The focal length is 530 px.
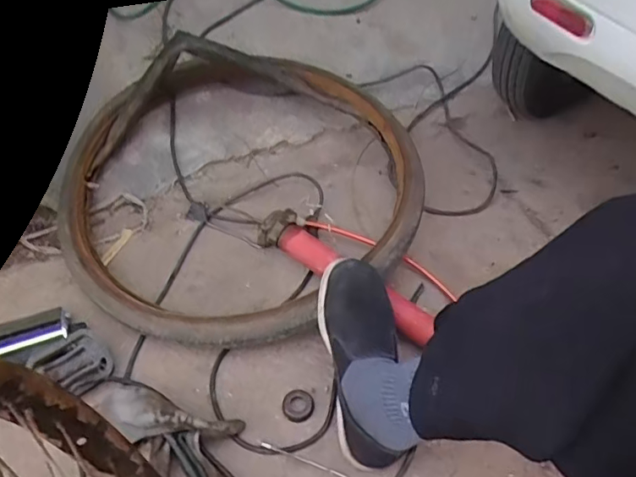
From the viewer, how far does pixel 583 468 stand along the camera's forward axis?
0.40m

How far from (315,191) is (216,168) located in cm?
19.1

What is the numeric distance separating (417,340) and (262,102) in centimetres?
55.2

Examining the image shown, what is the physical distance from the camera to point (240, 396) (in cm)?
70.0

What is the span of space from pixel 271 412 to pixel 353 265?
0.22m

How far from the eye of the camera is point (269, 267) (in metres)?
0.83

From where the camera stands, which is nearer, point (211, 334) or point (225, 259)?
point (211, 334)

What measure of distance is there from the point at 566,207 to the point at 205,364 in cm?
66.0

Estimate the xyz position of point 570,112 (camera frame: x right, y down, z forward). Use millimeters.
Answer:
(506, -252, 1070)

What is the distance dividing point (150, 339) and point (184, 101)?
0.48 metres

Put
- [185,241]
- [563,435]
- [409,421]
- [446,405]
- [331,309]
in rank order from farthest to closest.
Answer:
[185,241], [331,309], [409,421], [446,405], [563,435]

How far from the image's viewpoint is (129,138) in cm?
95.1

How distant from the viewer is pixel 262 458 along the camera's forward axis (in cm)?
64.7

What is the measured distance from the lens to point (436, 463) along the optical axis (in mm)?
651

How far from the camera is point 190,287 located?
2.622 feet

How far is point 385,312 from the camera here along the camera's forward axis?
2.230ft

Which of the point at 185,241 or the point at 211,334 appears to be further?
the point at 185,241

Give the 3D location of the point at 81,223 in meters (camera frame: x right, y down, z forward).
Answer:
(-0.367, -0.023, 0.828)

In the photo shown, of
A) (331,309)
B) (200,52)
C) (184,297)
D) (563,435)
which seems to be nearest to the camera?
(563,435)

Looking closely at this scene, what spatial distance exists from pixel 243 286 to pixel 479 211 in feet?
1.41

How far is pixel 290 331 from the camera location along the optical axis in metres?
0.70

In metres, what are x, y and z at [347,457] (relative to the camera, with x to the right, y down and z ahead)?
(0.035, 0.263, 0.643)

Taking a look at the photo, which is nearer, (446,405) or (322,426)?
(446,405)
